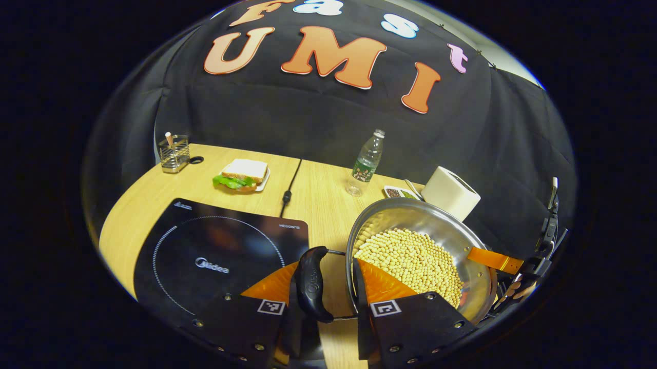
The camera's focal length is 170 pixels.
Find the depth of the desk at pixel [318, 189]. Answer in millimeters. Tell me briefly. Estimated at 481 mm.
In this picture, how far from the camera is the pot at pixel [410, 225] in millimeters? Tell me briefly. Approximately 262 mm.
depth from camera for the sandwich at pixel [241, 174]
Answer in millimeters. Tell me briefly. 361 mm.
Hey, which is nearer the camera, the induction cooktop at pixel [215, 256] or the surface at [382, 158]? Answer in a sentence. The induction cooktop at pixel [215, 256] is nearer the lens.
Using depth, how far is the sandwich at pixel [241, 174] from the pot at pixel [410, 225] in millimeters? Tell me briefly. Just about 391 mm.
